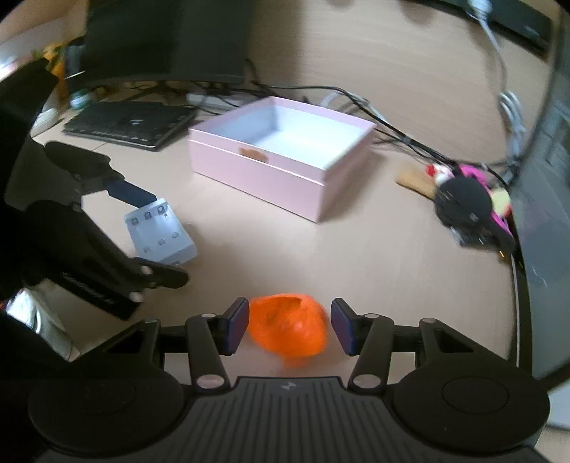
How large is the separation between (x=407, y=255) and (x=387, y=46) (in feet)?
1.237

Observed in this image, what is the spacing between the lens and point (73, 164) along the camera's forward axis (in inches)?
5.99

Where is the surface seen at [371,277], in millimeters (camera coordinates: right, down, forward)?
(79, 38, 248)

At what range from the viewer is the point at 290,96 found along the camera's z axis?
1.708ft

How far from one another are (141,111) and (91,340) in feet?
1.541

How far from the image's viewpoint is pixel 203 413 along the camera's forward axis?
4.5 centimetres

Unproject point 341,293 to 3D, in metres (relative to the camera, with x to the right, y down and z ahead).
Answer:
(0.047, 0.049, 0.233)

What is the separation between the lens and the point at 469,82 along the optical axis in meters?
0.321

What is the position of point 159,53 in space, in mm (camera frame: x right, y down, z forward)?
(-297, -423, 445)

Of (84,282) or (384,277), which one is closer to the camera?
(84,282)

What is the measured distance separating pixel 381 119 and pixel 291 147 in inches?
6.75

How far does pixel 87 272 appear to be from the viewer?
0.357 feet

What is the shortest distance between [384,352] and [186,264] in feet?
0.708

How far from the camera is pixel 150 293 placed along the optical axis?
0.216 metres

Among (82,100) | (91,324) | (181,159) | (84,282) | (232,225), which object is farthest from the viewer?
(82,100)

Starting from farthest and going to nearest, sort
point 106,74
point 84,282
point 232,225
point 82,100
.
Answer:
point 82,100
point 106,74
point 232,225
point 84,282

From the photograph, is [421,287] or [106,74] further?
[106,74]

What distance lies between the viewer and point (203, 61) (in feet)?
1.390

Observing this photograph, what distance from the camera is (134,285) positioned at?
0.136 meters

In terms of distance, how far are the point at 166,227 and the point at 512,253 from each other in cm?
39.7

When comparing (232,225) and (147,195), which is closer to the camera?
(147,195)

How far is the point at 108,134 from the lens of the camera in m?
0.417

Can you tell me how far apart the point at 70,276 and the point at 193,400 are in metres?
0.107
